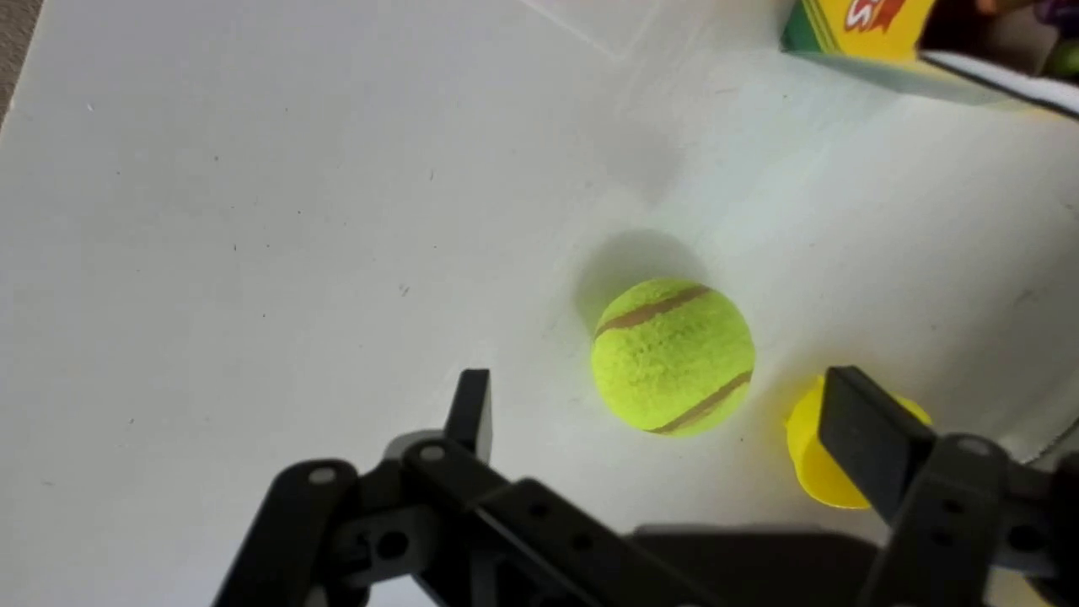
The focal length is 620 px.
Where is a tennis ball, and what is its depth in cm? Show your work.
Pixel: (673, 358)
Edges: (592, 343), (754, 370)
Span in pixels = √((754 - 592)² + (370 - 343)²) = 164 px
True span ≈ 6.2 cm
Distance = focal length · true span / span in pixels = 620 · 6.2 / 164 = 23.4 cm
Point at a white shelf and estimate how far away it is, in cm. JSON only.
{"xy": [295, 212], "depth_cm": 25.0}
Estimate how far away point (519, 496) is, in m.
0.094
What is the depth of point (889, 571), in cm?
7.6
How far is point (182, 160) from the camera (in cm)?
23.9
